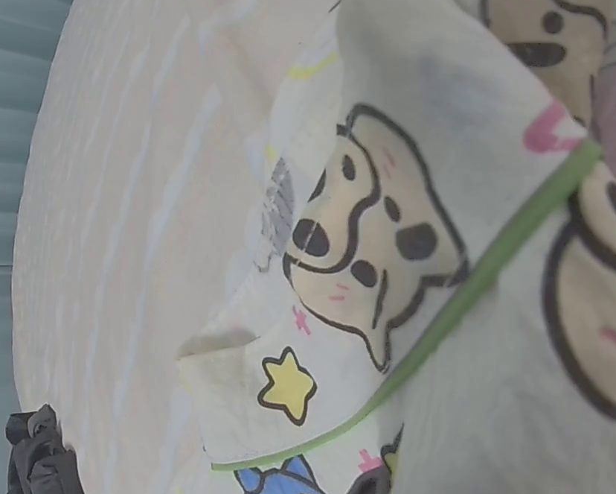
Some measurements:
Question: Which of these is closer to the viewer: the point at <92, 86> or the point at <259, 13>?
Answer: Looks like the point at <259, 13>.

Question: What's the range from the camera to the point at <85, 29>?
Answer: 55 cm from the camera.

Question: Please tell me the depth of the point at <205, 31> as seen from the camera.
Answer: Roughly 19 cm from the viewpoint.

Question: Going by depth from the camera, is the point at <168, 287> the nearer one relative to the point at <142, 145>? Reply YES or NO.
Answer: YES

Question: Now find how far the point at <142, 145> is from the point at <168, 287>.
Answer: It's about 11 cm.

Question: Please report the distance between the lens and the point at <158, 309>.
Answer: 22 cm from the camera.

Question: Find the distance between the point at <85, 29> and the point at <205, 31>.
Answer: About 53 cm, straight-line.

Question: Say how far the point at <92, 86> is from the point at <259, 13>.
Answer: ~36 cm

